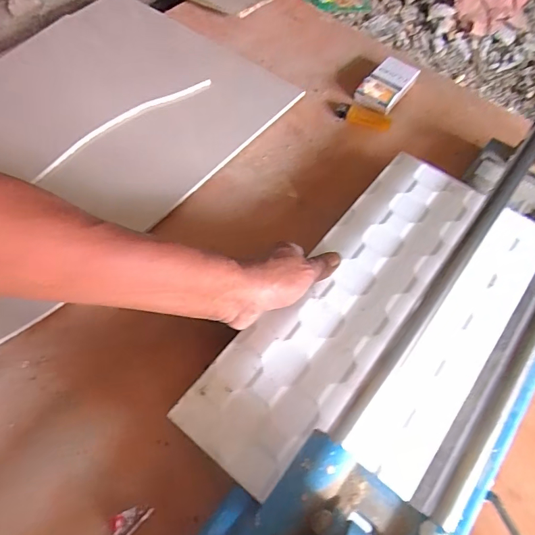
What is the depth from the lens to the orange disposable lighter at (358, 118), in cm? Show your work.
Edges: (332, 108), (390, 123)
True size across the line of sight: about 8.2 cm
Apparent size = sqrt((390 - 332)^2 + (123 - 108)^2) = 60 px
Focal length: about 410 px
Depth = focal length * true size / apparent size = 410 * 8.2 / 60 = 56.0 cm
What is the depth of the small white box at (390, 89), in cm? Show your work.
Edges: (404, 62), (367, 107)
True size across the line of sight: about 8.2 cm
Apparent size = sqrt((404 - 367)^2 + (107 - 62)^2) = 58 px
Depth = focal length * true size / apparent size = 410 * 8.2 / 58 = 58.0 cm
